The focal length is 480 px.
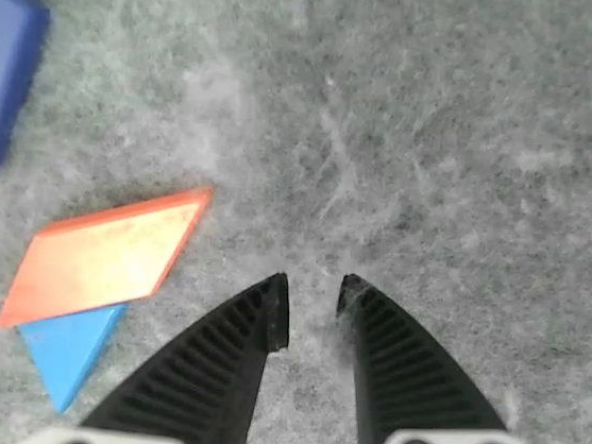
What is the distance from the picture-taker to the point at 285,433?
0.158 meters

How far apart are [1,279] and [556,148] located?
0.527 ft

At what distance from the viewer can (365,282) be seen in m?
0.131

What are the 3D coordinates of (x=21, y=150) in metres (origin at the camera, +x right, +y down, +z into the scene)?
(-0.073, -0.019, 0.133)

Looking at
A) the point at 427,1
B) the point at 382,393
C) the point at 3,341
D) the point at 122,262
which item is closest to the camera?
the point at 382,393

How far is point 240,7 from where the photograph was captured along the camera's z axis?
0.380ft

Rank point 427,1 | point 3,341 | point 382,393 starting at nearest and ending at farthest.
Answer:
point 382,393
point 427,1
point 3,341

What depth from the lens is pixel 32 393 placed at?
0.533 feet

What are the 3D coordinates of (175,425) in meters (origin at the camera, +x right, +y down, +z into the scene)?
(-0.020, 0.035, 0.084)

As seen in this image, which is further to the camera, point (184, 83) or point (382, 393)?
point (184, 83)

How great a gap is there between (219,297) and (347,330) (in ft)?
0.127

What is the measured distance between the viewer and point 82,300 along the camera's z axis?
136 millimetres

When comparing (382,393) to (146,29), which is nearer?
(382,393)

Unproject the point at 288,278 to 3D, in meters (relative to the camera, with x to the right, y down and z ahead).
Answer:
(-0.002, 0.016, 0.138)

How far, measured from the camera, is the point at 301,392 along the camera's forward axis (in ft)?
0.498

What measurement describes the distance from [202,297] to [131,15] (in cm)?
7.8

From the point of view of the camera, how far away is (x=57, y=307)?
0.453 ft

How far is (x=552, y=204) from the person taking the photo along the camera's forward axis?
12.5 centimetres

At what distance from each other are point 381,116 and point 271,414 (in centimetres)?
10.0

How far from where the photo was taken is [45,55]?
0.124m

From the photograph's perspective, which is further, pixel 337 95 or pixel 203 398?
pixel 337 95

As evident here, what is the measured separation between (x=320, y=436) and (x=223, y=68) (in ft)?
0.382
